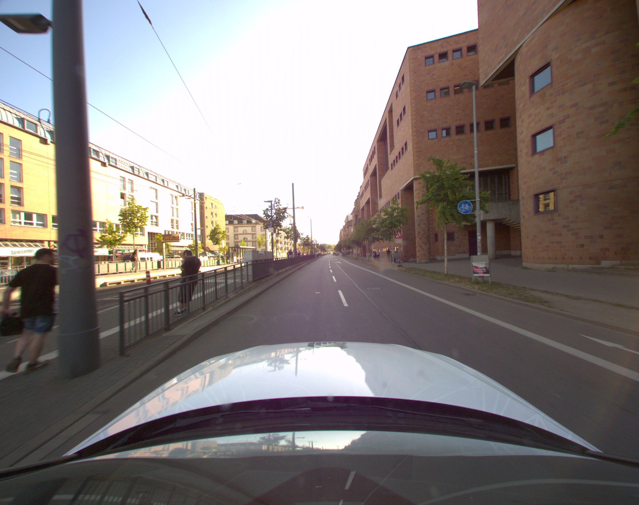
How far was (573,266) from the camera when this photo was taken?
11897 millimetres

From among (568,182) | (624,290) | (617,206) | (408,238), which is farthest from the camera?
(408,238)

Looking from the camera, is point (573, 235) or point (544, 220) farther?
point (544, 220)

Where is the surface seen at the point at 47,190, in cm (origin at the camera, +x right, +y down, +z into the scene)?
(-3530, -762, 3053)

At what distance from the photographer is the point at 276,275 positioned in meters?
14.5

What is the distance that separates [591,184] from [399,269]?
37.5ft

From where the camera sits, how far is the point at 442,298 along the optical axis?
7824 millimetres

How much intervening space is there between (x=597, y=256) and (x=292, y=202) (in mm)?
24466

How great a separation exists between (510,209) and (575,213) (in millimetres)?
8724

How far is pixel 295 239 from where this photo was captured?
92.8 feet

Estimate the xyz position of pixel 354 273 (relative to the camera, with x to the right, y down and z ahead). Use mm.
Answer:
(2230, 1622, 17483)

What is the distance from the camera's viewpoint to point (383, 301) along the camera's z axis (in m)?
7.51

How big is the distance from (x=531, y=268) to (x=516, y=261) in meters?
4.07

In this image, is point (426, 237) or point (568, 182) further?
point (426, 237)

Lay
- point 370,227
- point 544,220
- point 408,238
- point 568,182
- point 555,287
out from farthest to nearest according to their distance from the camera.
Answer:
point 370,227 > point 408,238 > point 544,220 > point 568,182 > point 555,287

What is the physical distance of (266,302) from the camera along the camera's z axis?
24.7 feet

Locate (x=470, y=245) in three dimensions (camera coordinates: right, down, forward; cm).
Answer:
(1564, -53, 2542)

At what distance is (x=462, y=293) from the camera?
888 cm

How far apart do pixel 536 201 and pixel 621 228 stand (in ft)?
18.7

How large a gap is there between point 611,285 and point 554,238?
17.1ft

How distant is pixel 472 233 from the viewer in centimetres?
2537

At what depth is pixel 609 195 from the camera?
1096cm

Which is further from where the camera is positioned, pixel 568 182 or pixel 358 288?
pixel 568 182
